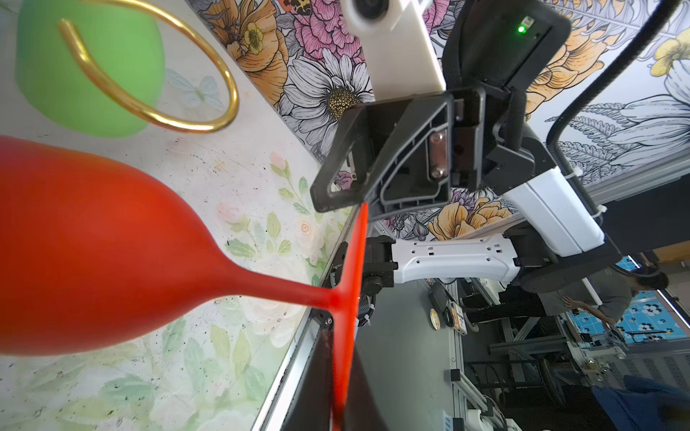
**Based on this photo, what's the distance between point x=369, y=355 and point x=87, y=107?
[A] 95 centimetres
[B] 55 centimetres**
B

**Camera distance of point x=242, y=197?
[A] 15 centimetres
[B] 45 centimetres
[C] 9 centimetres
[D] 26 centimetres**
B

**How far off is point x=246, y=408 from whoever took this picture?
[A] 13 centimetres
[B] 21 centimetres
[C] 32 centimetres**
C

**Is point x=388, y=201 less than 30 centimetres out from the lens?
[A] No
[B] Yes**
B

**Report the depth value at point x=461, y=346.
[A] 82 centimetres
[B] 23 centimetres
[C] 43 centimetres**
A

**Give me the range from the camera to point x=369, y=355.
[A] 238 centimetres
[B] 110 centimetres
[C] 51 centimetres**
C

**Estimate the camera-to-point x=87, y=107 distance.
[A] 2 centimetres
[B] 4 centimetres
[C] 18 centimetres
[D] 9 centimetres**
C

